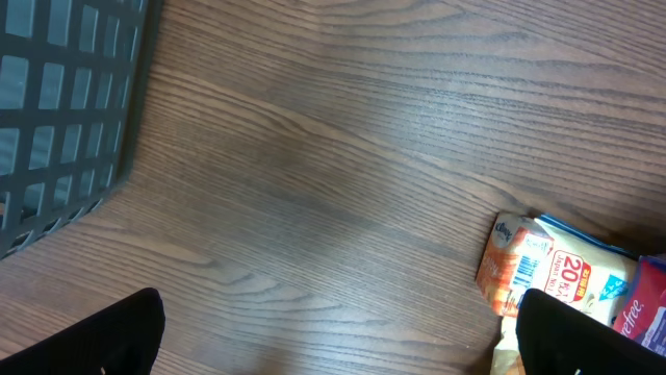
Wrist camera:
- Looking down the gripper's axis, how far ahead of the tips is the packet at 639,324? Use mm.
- About 108 millimetres.
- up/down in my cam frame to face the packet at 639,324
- Should be down.
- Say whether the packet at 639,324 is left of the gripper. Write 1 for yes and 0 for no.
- 0
